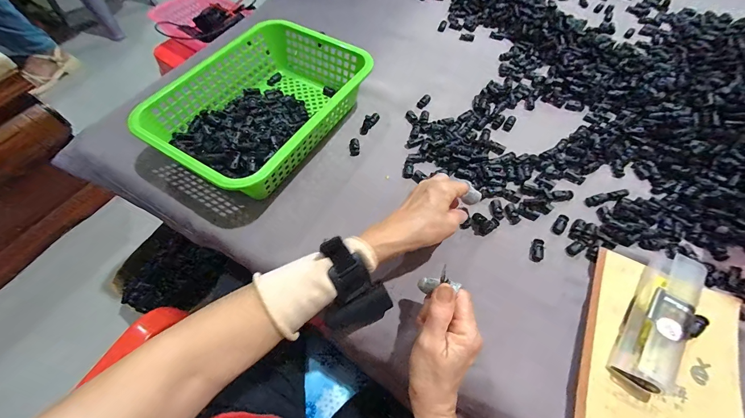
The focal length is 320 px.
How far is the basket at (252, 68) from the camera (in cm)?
47.9
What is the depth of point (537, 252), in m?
0.404
